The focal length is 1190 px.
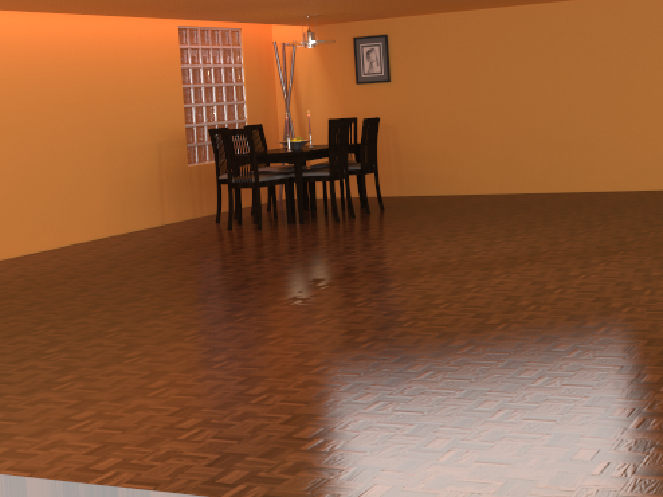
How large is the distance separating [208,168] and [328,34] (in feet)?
6.25

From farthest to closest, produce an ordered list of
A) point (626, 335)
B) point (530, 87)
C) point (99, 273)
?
point (530, 87) > point (99, 273) > point (626, 335)

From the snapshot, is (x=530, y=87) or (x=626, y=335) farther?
(x=530, y=87)

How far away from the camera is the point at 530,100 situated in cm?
1076

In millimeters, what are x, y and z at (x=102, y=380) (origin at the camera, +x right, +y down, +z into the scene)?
(-849, 487, 4476)

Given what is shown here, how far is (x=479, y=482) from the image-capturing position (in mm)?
3053

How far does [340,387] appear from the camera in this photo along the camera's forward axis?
413 centimetres

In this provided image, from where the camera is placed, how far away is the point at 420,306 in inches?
218

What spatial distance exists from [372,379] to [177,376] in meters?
0.75

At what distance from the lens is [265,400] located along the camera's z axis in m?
4.02

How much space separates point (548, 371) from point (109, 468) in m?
1.58

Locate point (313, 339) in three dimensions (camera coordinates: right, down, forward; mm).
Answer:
(-75, 372, 4974)

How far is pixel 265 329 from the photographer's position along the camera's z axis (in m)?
5.25

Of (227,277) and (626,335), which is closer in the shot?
(626,335)

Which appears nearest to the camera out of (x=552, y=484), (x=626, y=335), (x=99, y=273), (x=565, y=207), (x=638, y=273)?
(x=552, y=484)

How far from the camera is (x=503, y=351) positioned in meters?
4.51

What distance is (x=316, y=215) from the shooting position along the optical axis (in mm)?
10159

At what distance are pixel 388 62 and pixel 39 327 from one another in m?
6.32

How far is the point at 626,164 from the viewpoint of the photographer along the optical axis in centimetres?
1045

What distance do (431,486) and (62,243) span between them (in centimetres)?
645

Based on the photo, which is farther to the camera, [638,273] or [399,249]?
[399,249]

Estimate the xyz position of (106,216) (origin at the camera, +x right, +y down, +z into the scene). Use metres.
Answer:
(-1.80, -0.25, 9.52)

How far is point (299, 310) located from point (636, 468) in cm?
274
